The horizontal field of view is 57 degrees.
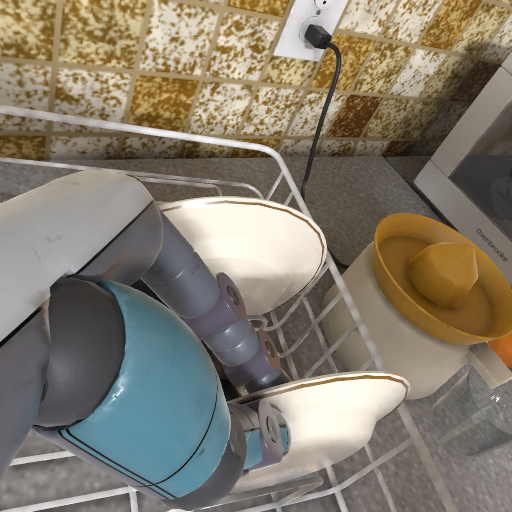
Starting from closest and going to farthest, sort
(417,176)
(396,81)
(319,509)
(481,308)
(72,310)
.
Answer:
(72,310)
(319,509)
(481,308)
(396,81)
(417,176)

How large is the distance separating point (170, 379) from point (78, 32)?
45.5cm

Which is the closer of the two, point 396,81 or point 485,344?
point 485,344

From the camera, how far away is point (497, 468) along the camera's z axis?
1.553 feet

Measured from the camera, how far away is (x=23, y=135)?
51.1 centimetres

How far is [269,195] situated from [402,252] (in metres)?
0.153

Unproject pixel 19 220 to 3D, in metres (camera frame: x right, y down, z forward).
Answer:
(-0.048, -0.007, 0.096)

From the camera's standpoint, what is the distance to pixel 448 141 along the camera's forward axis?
2.408 ft

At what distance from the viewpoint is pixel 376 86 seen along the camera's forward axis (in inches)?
28.43

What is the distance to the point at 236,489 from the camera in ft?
0.862

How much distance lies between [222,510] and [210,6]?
0.475 m

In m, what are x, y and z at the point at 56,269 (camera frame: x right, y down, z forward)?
(-0.040, 0.003, 0.095)

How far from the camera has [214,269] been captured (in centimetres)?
28.8

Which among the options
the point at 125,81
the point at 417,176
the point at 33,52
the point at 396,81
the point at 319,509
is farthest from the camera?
the point at 417,176

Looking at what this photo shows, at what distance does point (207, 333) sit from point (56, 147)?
17.22 inches

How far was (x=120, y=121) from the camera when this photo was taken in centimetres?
55.5

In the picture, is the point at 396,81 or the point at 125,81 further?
the point at 396,81

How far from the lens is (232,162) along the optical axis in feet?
2.185

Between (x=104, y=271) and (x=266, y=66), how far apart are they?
542 mm

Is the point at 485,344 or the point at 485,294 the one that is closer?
the point at 485,344

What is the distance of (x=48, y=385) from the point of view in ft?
0.284

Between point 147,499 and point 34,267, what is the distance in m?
0.305

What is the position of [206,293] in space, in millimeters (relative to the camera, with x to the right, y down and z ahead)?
(-18, 14, 177)
